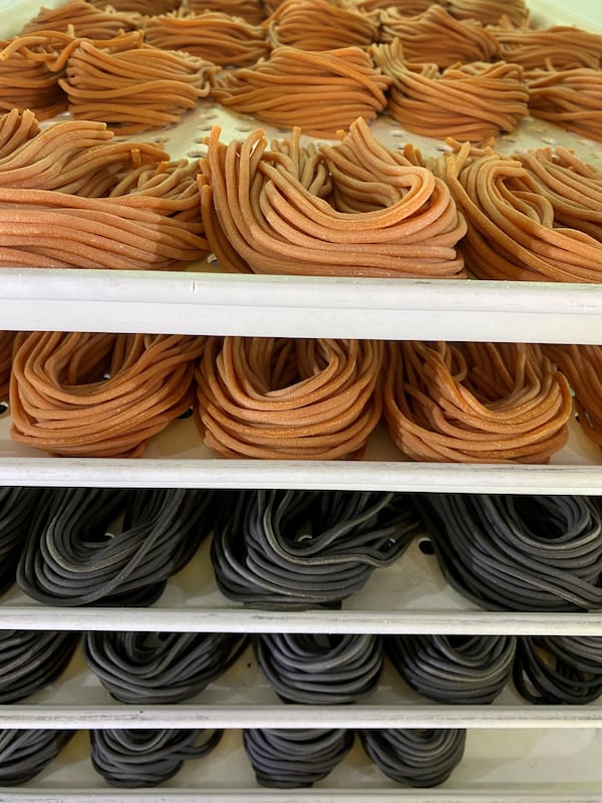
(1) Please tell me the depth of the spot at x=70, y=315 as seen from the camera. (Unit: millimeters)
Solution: 380 millimeters
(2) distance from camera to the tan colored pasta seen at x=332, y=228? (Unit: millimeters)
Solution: 425 millimeters
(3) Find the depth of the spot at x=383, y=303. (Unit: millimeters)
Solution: 377 millimeters
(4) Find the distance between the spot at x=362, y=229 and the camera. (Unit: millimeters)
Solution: 420 millimeters
